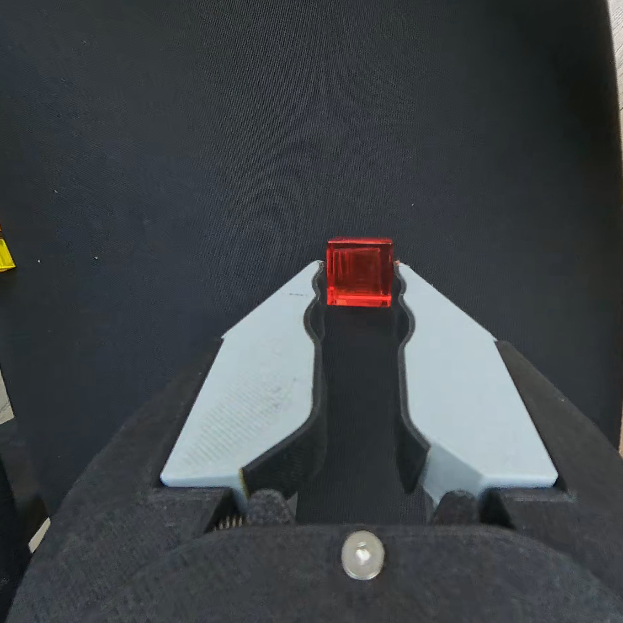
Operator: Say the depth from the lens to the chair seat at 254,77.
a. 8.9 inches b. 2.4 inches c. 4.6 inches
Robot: a
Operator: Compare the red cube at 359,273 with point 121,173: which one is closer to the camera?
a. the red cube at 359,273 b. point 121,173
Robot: a
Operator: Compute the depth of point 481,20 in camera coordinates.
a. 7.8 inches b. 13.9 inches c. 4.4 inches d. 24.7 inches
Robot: a
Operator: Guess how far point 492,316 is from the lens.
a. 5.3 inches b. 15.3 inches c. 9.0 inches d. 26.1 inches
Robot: c
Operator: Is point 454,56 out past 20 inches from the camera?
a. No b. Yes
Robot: a
